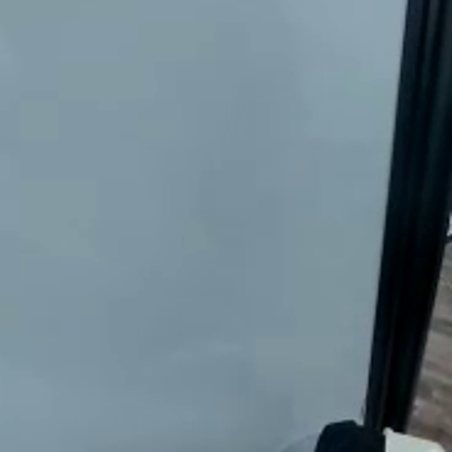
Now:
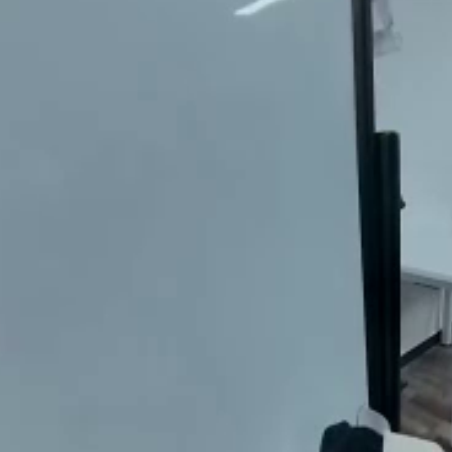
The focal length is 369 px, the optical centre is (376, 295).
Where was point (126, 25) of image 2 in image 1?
out of view
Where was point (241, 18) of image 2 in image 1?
out of view
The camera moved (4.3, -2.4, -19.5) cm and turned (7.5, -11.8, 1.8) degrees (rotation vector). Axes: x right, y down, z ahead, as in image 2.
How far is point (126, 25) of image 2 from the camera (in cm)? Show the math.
Same point in image 1: out of view, so can't triangulate
Estimated depth ≈ 13.9 cm
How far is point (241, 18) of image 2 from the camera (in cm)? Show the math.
Same point in image 1: out of view, so can't triangulate
Estimated depth ≈ 18.3 cm
